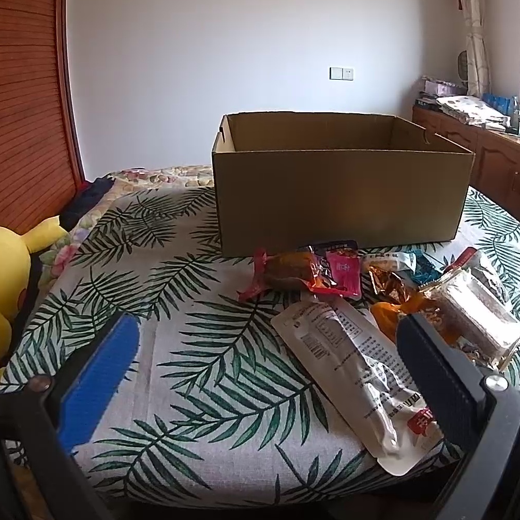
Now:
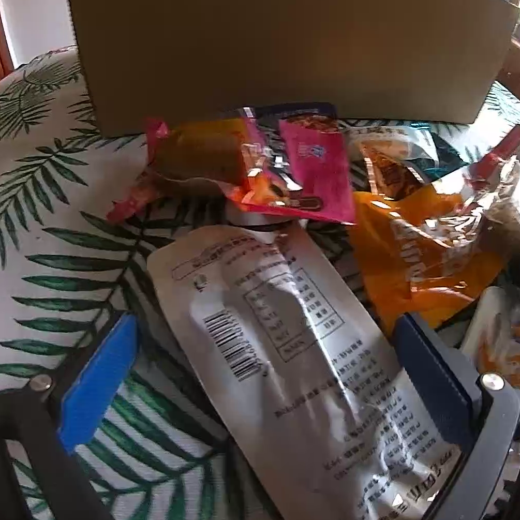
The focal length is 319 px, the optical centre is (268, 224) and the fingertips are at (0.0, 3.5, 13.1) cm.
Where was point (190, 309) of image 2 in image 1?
[294, 334]
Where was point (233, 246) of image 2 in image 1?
[308, 307]
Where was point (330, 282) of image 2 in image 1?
[356, 316]
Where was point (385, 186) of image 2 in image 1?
[380, 284]
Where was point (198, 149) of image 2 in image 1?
[289, 265]
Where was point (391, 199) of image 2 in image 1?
[383, 289]
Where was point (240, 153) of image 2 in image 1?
[309, 267]
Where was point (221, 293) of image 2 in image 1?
[306, 327]
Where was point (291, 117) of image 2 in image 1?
[332, 250]
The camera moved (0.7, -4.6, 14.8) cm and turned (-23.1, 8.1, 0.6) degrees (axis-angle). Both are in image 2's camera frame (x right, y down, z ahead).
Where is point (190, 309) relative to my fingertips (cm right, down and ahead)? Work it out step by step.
In image 1: (294, 334)
Lens distortion: small
With the camera's turn undone = (294, 334) rotated by (23.1, -8.1, -0.6) degrees = (248, 201)
Parallax in y = 201 - 309 = -108 px
Pixels from centre = 201 - 224 = -23 px
Depth = (focal length * move down - pixels from centre * move ahead) / parallax = (319 * (-4.6) - (-23) * 14.8) / (-108) = (-1467.4 - (-340.4)) / (-108) = -1127 / (-108) = 10.4 cm
Right of the camera ~ -2.7 cm
Down from the camera ~ 2.9 cm
From the fingertips = (right, down, depth) - fingertips = (-2.7, 2.9, 10.4) - (0.0, 3.5, 13.1) = (-2.7, -0.6, -2.7) cm
Is that point where the fingertips would close? maybe
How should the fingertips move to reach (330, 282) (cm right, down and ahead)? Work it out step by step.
In image 1: (356, 316)
Lens distortion: too large to triangulate
Depth by eye ~ 11.2 cm
Right of the camera = (x - centre x) * depth / focal length = (330 - 268) * 11.2 / 319 = 2.2 cm
Down from the camera = (y - centre y) * depth / focal length = (282 - 224) * 11.2 / 319 = 2.0 cm
From the fingertips = (right, down, depth) - fingertips = (2.2, 2.0, 11.2) - (0.0, 3.5, 13.1) = (2.2, -1.5, -1.9) cm
Is that point where the fingertips would close? no
